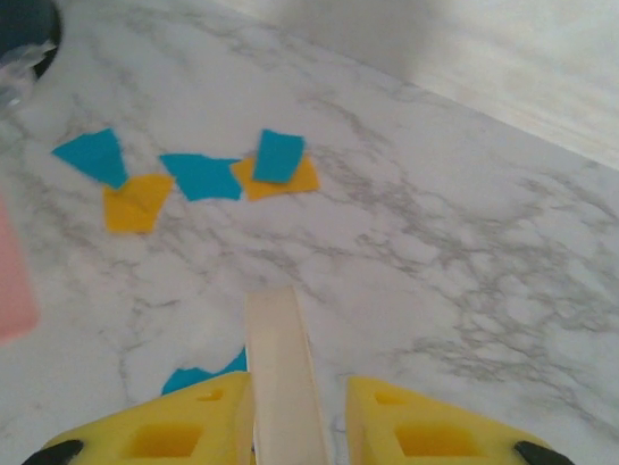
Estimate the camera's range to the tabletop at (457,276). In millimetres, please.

350 mm

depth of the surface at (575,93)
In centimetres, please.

40.1 cm

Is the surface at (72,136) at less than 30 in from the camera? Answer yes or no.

Yes

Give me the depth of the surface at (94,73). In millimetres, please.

385 mm

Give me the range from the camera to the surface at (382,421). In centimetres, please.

7.0 cm

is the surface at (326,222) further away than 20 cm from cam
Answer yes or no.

Yes

